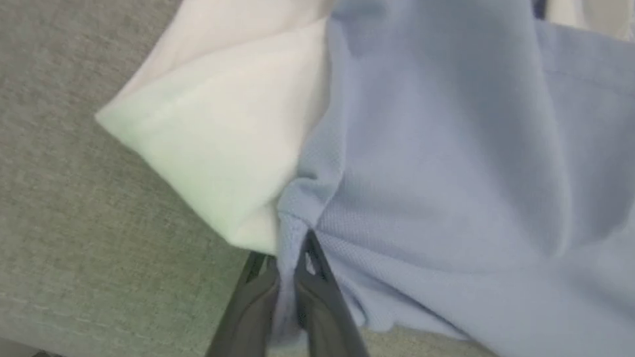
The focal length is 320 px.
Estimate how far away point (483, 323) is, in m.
0.13
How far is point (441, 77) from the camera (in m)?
0.11
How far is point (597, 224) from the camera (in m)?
0.13
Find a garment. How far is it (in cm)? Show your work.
Pixel: (215, 110)
Opposite edges: (141, 67), (311, 126)
Size in pixels = √((311 - 141)² + (126 - 67)²) = 180 px
Physical size ≈ 5.3 cm
Distance from the camera = focal length · physical size / size in pixels = 320 · 5.3 / 180 = 9.4 cm
